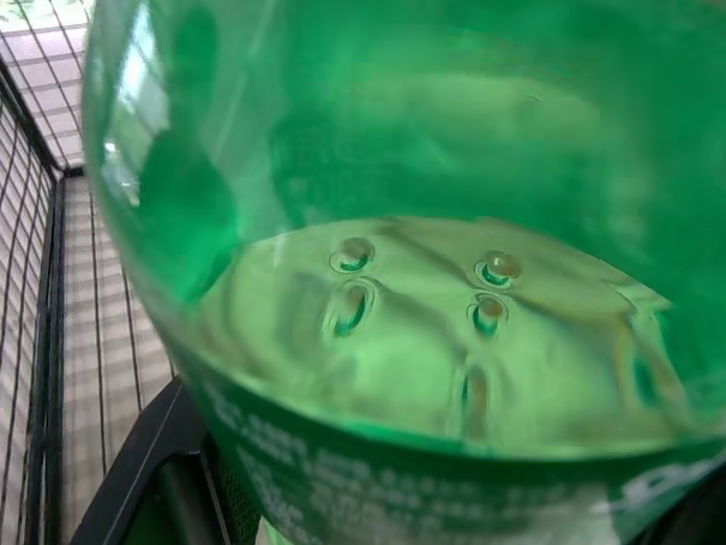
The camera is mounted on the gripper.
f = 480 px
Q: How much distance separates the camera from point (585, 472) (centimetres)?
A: It's roughly 4.7 cm from the lens.
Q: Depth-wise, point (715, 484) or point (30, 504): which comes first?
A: Point (715, 484) is nearer the lens.
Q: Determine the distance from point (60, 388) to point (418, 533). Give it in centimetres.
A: About 18.4 cm apart.
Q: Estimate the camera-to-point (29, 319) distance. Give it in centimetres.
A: I'd say 21.1 cm.
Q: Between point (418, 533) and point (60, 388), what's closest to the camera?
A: Point (418, 533) sits closer.
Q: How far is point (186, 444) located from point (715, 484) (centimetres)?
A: Around 7.0 cm.
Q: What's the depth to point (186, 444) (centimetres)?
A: 6.3 cm from the camera.
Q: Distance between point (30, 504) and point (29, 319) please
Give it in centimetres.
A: roughly 8.7 cm
